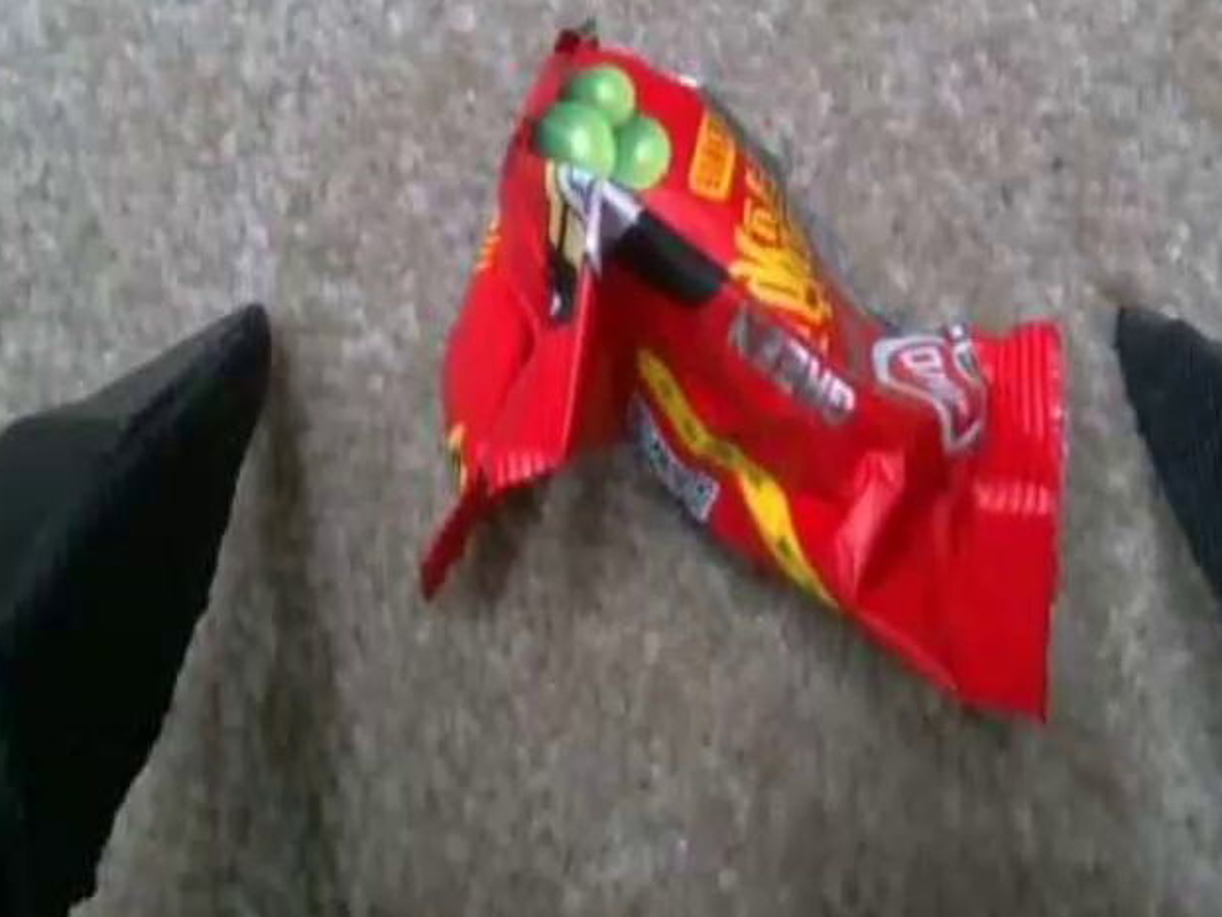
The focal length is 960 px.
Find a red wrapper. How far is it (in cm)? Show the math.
Position in the image: (650, 298)
Endpoints: (465, 306), (1061, 426)
Apparent span = √((1061 − 465)² + (426 − 306)²) = 608 px
Actual span ≈ 7.0 cm
Distance = focal length × actual span ÷ apparent span = 960 × 7.0 ÷ 608 = 11.1 cm
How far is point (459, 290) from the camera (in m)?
0.13
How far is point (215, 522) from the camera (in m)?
0.11
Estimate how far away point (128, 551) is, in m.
0.09
